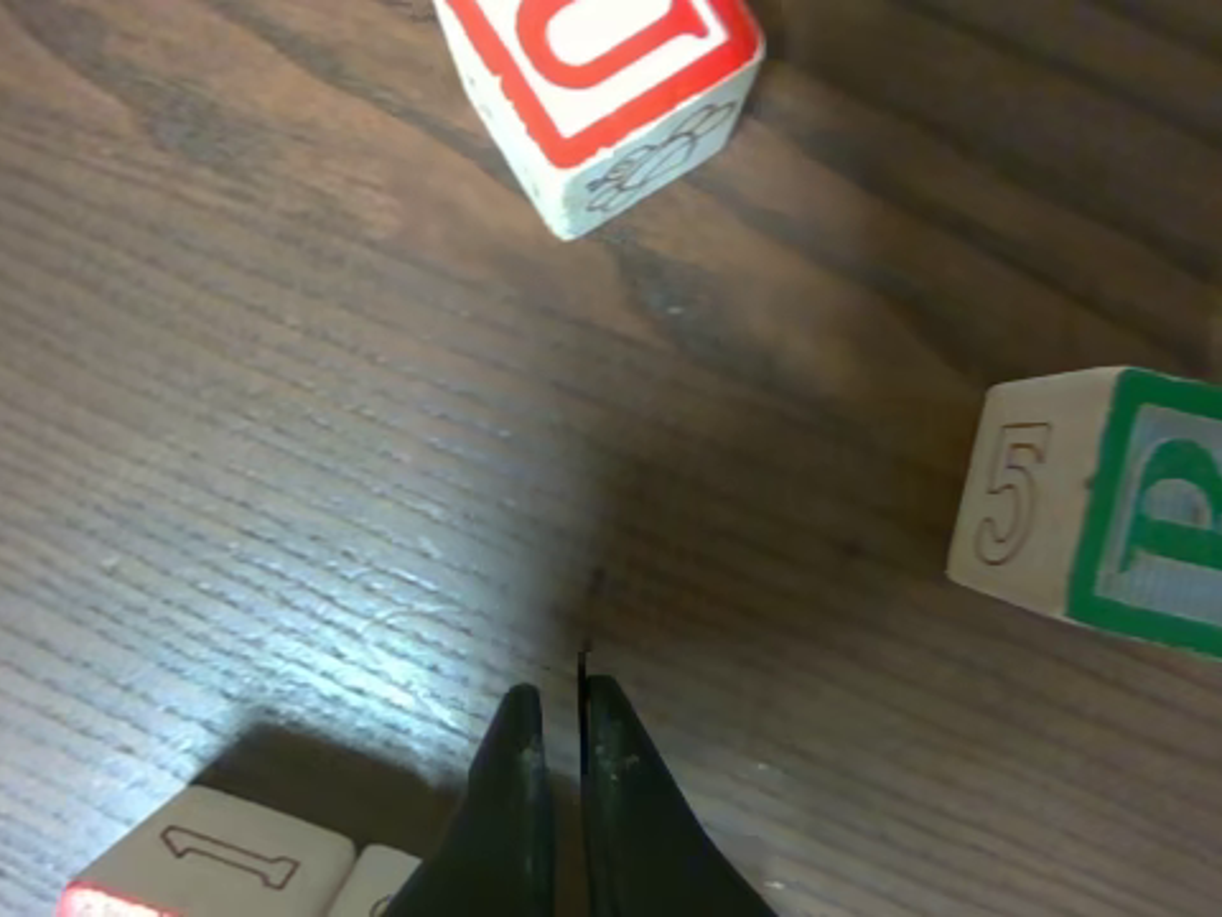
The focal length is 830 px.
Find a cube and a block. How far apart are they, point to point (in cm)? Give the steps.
Cube: at (220, 857), depth ≈ 11.3 cm
Block: at (1157, 482), depth ≈ 9.2 cm
Difference across the image ≈ 12.5 cm
Depth difference = 11.3 − 9.2 = 2.1 cm
Straight-line distance = √(difference across the image² + depth difference²) = √(12.5² + 2.1²) = 12.7 cm
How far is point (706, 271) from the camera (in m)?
0.12
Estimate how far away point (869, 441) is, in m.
0.12
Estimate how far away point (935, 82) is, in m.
0.12
